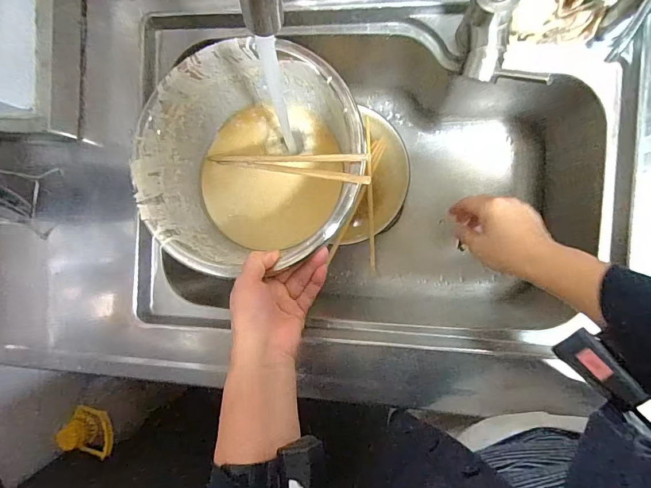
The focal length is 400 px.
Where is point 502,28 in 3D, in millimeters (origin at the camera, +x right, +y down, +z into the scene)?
(184, -224, 417)

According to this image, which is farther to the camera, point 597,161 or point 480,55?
point 597,161

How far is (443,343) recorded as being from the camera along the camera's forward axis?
484 millimetres

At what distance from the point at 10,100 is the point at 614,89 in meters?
0.706

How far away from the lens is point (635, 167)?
17.48 inches

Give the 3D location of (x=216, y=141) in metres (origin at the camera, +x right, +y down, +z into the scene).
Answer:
(-0.146, -0.137, 0.538)

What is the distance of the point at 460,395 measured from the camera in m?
0.475

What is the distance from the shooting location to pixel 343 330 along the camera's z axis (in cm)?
50.4

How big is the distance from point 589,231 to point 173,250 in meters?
0.500

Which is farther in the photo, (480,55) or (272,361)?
(480,55)

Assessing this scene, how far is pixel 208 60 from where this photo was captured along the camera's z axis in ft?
1.468

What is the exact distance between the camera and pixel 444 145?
0.685 m

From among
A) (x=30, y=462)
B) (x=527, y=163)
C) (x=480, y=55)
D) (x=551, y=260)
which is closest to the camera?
(x=551, y=260)

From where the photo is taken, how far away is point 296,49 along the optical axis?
1.373ft

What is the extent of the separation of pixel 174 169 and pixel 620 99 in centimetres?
52.8

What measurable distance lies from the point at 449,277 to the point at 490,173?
0.607 feet

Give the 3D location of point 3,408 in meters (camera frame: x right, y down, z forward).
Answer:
(-0.598, 0.305, 0.745)

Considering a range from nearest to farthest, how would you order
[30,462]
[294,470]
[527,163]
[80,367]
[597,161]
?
[294,470] < [597,161] < [80,367] < [527,163] < [30,462]

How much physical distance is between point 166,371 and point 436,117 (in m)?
0.570

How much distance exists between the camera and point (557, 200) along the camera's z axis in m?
0.598

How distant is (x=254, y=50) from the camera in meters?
0.441

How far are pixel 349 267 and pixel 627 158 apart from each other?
0.416 meters

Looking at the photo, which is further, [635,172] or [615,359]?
[635,172]
